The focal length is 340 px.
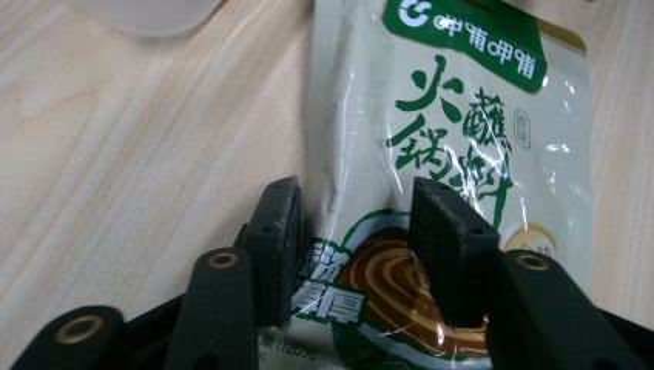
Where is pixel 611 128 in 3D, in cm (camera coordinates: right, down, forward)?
(12.4, -2.4, 14.4)

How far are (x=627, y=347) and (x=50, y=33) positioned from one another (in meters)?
0.17

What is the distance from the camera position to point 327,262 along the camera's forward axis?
0.285 feet

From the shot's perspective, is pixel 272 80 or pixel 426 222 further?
pixel 272 80

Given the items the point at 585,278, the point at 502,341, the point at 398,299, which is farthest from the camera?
the point at 585,278

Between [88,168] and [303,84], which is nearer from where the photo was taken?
[88,168]

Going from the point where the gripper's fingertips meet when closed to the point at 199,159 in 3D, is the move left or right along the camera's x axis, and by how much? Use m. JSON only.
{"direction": "left", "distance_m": 0.053}

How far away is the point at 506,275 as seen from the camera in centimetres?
6.2

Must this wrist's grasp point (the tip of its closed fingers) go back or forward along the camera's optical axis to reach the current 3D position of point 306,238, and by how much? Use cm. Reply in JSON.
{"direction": "back", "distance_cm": 2.2}

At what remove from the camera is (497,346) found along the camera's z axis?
6.5 centimetres

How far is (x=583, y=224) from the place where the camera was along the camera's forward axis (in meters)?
0.12

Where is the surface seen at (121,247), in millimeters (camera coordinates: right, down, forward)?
(-62, 19, 101)

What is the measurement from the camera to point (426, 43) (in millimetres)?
125

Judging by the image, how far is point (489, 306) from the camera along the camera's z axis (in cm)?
6.8

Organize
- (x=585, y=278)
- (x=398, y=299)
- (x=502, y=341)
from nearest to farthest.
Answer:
(x=502, y=341)
(x=398, y=299)
(x=585, y=278)

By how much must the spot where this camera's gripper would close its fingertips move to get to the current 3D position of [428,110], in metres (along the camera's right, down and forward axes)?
(0.025, -0.033, 0.005)

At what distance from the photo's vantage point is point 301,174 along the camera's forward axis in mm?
116

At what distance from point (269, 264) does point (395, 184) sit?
0.04 metres

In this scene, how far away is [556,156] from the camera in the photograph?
0.13 m

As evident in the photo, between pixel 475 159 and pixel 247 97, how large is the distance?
85mm

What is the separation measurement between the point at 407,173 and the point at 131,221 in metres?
0.09

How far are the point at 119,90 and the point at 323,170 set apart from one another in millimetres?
80

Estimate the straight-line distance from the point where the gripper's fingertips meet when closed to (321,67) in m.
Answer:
0.05

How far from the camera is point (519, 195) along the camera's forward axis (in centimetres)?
11.9

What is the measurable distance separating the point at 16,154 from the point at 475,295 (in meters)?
0.14

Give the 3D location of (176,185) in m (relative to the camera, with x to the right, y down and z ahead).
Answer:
(-0.049, 0.001, 0.109)

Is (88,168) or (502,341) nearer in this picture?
(502,341)
